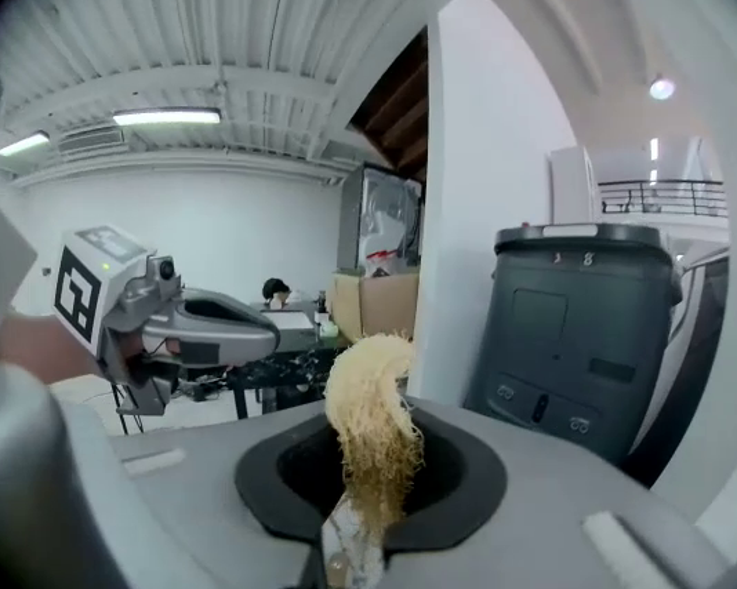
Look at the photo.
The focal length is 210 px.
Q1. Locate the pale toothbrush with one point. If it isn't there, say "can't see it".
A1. can't see it

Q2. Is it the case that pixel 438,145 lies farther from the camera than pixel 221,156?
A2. no

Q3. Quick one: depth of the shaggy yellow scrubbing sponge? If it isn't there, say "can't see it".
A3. around 7.8 cm

